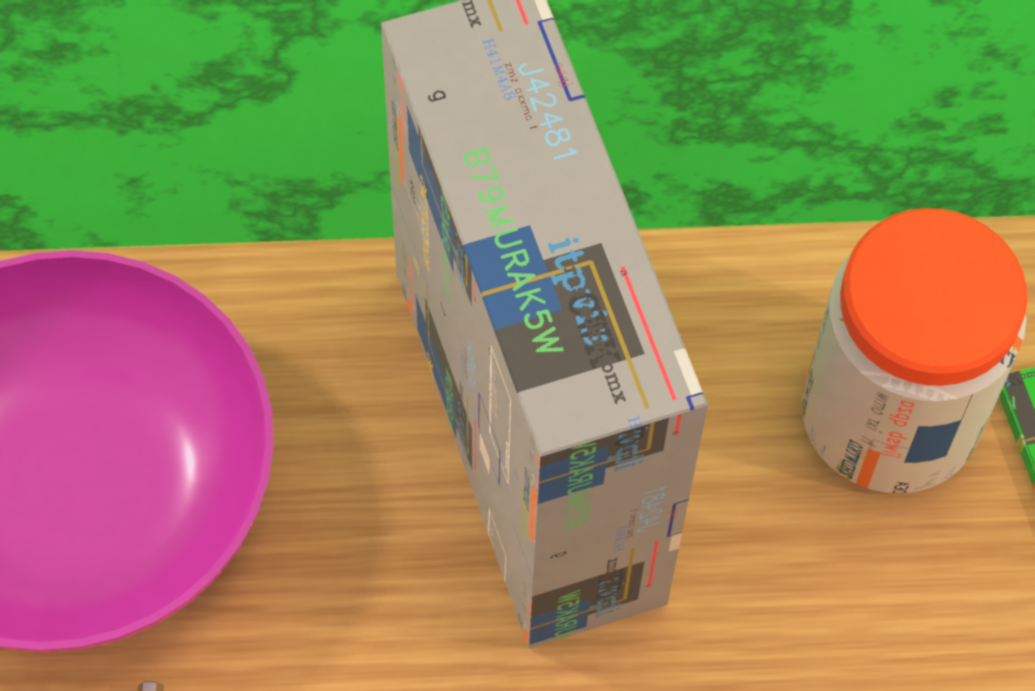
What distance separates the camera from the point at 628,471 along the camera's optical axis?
0.880 meters

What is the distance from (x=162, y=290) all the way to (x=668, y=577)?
0.233 metres

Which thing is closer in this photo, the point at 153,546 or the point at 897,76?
the point at 153,546

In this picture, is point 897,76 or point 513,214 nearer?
point 513,214

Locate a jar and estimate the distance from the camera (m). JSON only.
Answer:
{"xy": [914, 349], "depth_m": 0.947}

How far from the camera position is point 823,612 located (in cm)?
102.9

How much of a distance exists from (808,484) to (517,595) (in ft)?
0.434

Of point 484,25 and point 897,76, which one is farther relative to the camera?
point 897,76

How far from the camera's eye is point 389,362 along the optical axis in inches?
42.17

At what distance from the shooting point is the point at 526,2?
0.912 meters

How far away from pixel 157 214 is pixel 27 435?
48.3 centimetres

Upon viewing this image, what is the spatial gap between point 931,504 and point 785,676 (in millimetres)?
95

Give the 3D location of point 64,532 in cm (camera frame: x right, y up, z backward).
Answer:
(-17.9, -7.4, -103.4)

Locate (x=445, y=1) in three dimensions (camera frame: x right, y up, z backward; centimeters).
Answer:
(-3.7, 17.5, -132.7)

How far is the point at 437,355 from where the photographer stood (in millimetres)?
1032

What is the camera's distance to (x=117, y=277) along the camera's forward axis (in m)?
1.048

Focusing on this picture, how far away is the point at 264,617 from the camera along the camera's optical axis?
102.4 cm

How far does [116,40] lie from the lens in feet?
4.418
